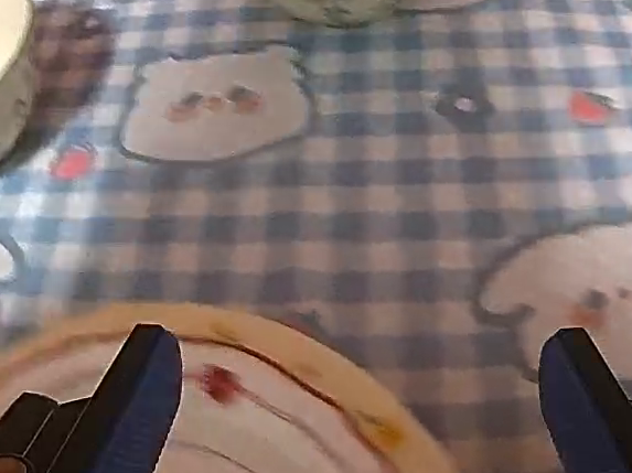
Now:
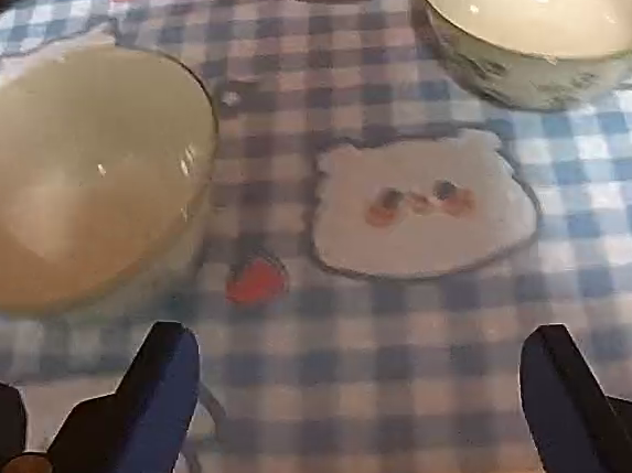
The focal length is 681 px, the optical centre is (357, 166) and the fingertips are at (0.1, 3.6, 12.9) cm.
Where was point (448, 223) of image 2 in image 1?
[234, 119]
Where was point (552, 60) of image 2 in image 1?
out of view
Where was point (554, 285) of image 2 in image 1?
[311, 172]
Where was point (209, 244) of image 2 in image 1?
[42, 133]
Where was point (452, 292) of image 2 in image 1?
[221, 175]
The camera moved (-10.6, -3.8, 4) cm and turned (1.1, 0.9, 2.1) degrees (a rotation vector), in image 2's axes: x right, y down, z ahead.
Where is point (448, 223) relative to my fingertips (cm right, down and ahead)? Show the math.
Same point in image 1: (234, 119)
Lens distortion: small
Corrected for the turn = (234, 119) rotated by (-1.1, -0.9, -2.1) degrees = (222, 137)
Parallax in x = 222 - 448 = -226 px
Pixels from centre = 222 - 357 = -135 px
Depth = (focal length * move right - pixels from centre * move ahead) / parallax = (681 * (-10.6) - (-135) * 4) / (-226) = (-7218.6 - (-540)) / (-226) = -6678.6 / (-226) = 29.6 cm
Right of the camera = (x - centre x) * depth / focal length = (448 - 357) * 29.6 / 681 = 4.0 cm
Down from the camera = (y - centre y) * depth / focal length = (223 - 166) * 29.6 / 681 = 2.5 cm
From the fingertips = (right, down, depth) - fingertips = (4.0, 2.5, 29.6) - (0.1, 3.6, 12.9) = (3.9, -1.1, 16.7) cm
Would the fingertips close on that exact spot? no
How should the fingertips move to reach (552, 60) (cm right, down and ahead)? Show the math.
Same point in image 1: out of view, so can't triangulate
Depth ~ 24.9 cm
Right of the camera ~ 7.4 cm
Down from the camera ~ -4.0 cm
From the fingertips = (right, down, depth) - fingertips = (7.4, -4.0, 24.9) - (0.1, 3.6, 12.9) = (7.3, -7.6, 12.0) cm
Would the fingertips close on that exact spot? no
